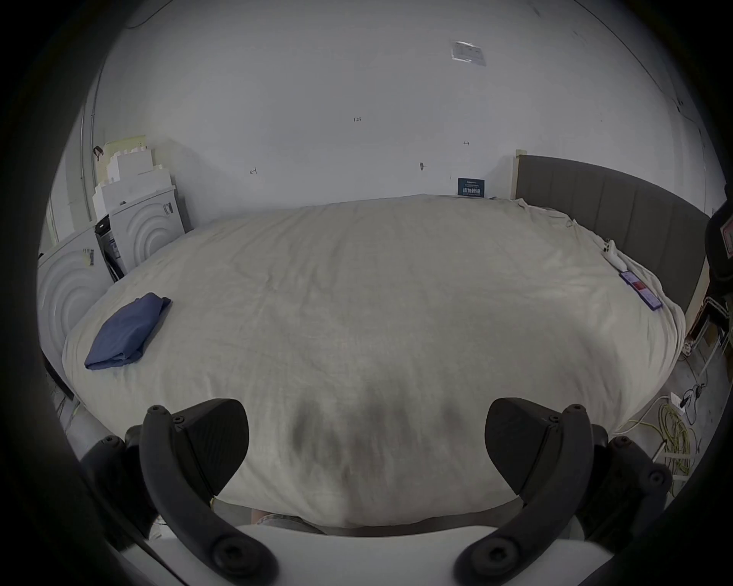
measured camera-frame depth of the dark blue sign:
110.6 centimeters
